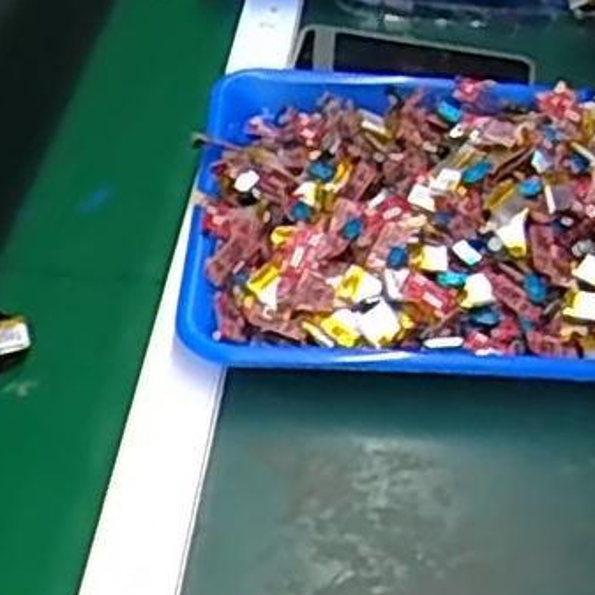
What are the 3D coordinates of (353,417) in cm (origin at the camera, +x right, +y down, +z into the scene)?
(2.8, 5.9, 52.9)

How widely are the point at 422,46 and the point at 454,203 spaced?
0.672 feet

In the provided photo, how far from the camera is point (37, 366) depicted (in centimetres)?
55.7

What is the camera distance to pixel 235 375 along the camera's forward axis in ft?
1.741

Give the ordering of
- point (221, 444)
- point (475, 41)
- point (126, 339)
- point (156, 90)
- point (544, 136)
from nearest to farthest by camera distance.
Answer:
point (221, 444) → point (126, 339) → point (544, 136) → point (475, 41) → point (156, 90)

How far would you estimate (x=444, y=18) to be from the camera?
0.786 m

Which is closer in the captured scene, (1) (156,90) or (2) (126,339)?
(2) (126,339)

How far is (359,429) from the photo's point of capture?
0.526 metres

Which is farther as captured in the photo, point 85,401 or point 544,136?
point 544,136

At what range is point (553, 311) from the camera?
558 millimetres

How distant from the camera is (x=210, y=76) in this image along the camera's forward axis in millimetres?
886

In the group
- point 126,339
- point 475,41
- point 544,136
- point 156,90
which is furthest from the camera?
point 156,90

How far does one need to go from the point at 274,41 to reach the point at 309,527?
0.418m

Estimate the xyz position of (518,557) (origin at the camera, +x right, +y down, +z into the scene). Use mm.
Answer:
(99, 116, 478)

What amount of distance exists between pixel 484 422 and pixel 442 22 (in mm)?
365

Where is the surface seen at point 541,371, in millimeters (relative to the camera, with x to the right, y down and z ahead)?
(119, 36, 523)

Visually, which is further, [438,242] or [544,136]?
[544,136]

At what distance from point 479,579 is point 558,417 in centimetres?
10.0

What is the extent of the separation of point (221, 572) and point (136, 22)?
543 millimetres

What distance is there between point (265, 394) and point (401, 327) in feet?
0.245

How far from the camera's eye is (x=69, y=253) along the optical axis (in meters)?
0.600

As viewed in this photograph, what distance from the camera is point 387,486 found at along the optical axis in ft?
1.648

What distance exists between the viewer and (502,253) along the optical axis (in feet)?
1.876
